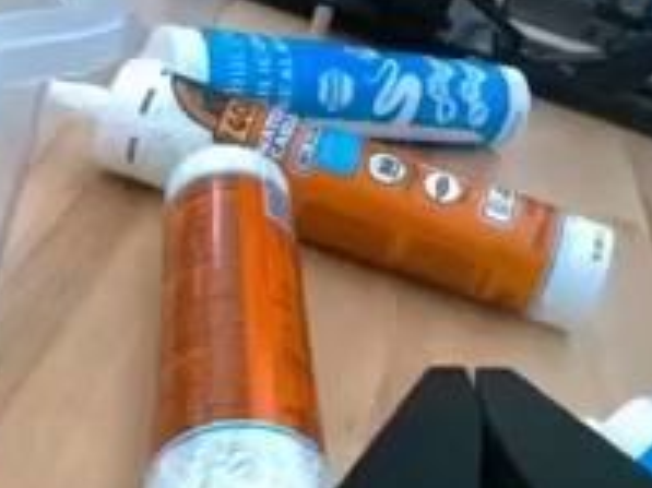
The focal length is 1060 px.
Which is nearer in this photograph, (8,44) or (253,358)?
(8,44)

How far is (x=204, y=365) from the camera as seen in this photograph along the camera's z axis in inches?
12.03

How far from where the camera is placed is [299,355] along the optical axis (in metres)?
0.322

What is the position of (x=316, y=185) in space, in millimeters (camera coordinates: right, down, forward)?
(-4, -25, 441)

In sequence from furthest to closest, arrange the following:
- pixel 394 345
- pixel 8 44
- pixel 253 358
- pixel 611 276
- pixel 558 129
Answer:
pixel 558 129, pixel 611 276, pixel 394 345, pixel 253 358, pixel 8 44

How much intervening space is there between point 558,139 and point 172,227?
333 mm

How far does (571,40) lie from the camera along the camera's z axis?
0.752 metres

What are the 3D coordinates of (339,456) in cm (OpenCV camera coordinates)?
(0.4, 6.7, 33.5)

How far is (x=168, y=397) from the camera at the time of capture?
308 mm

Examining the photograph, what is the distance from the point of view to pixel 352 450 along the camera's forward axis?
340 mm

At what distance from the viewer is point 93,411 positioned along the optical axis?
321 mm

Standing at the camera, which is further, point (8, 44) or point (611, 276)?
point (611, 276)

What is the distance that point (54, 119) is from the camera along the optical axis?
1.534ft

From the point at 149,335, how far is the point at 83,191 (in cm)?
9.1

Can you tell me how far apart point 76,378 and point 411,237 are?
160 millimetres

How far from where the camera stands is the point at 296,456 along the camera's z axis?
11.05 inches

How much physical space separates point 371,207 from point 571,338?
0.327 feet

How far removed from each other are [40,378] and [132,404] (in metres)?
0.029

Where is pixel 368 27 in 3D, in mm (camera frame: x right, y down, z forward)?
(30, -147, 719)

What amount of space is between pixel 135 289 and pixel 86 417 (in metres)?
0.071

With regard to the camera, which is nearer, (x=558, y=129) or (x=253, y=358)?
(x=253, y=358)

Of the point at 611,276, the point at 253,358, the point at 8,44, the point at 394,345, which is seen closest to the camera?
the point at 8,44

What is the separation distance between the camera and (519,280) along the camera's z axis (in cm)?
43.4
